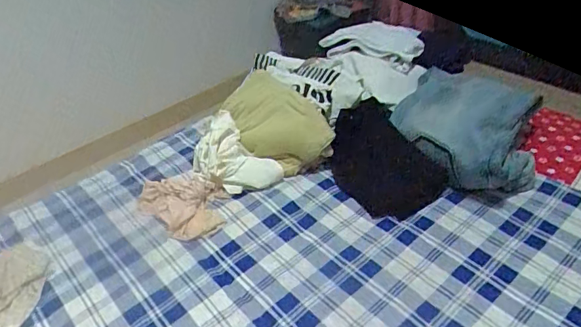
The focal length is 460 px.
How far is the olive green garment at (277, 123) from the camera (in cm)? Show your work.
Edge pixels: (232, 92), (325, 159)
True size ≈ 24.8 cm
Size in the image = sqrt((325 - 232)^2 + (159 - 92)^2) = 115 px
Depth = focal length * true size / size in the image = 460 * 24.8 / 115 = 99.2 cm
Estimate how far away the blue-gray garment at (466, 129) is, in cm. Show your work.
Edge pixels: (392, 110), (536, 110)
True size ≈ 29.6 cm
Size in the image = 536 - 392 = 144 px
Depth = focal length * true size / size in the image = 460 * 29.6 / 144 = 94.6 cm
